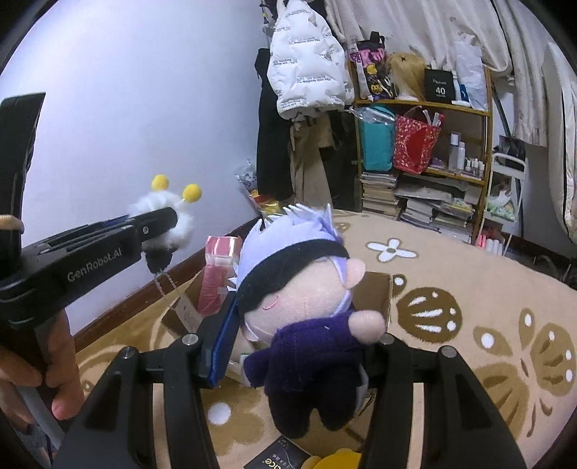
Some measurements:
The pink striped package at column 218, row 274 appears at a camera distance of 284 mm.
The camera is separated from the spot at column 404, row 189 by 1014 mm.
In the depth comparison of the purple suit at column 305, row 355 and the spot at column 223, row 159, the closer one is the purple suit at column 305, row 355.
The distance from the camera to the beige patterned rug at column 451, row 289 is 312 mm.
The spot at column 124, row 188 is at a depth of 827 mm.
